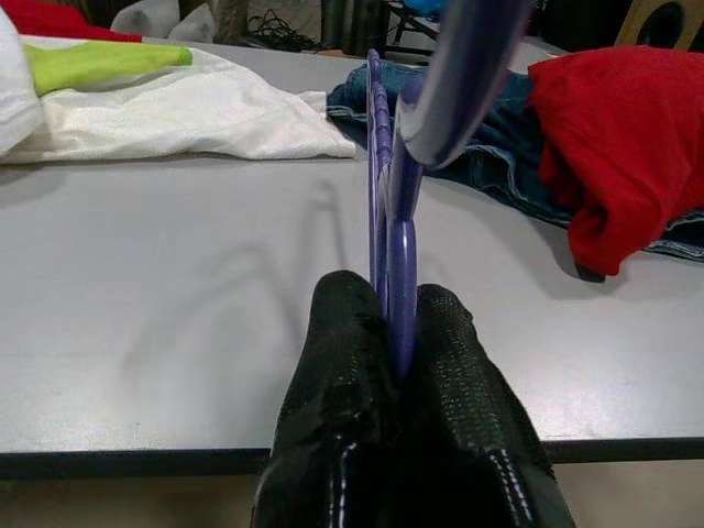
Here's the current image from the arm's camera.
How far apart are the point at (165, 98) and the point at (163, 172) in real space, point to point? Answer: Close to 116 millimeters.
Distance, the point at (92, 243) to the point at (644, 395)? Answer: Around 281 millimeters, point to point.
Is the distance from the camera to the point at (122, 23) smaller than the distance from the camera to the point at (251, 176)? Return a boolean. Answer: false
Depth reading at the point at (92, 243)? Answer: 238 millimeters or so.
